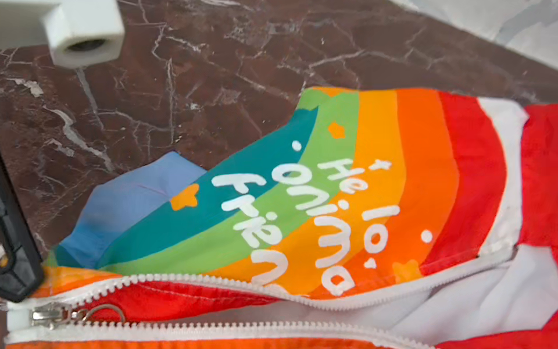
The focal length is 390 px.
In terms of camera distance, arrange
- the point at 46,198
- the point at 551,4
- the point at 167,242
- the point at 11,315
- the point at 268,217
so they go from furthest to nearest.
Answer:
the point at 551,4
the point at 46,198
the point at 268,217
the point at 167,242
the point at 11,315

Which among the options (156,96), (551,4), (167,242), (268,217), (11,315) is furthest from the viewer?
(551,4)

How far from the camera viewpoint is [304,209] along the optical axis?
0.814ft

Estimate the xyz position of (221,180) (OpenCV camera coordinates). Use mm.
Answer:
(-38, 5, 251)

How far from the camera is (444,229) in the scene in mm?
281

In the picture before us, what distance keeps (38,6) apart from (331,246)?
188mm

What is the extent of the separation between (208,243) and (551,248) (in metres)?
0.247

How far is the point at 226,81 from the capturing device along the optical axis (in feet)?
1.505

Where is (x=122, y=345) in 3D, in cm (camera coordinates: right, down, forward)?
(-6.6, 6.7, 15.2)

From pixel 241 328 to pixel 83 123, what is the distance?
1.015 feet

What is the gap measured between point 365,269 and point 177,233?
11.8cm

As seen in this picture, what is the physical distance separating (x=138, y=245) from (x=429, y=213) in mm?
192

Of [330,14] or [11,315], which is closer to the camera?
[11,315]

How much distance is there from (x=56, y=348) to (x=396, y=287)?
0.638ft

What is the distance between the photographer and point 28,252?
0.481 ft

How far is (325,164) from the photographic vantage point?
0.904ft

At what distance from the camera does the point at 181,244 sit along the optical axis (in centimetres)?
21.6

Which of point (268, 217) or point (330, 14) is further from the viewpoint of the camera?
point (330, 14)

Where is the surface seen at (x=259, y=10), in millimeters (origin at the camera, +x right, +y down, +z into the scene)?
(-32, -211, 572)

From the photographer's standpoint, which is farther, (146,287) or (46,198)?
(46,198)

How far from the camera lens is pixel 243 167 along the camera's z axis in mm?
260

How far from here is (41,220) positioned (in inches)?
12.19

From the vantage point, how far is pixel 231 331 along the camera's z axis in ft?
0.561
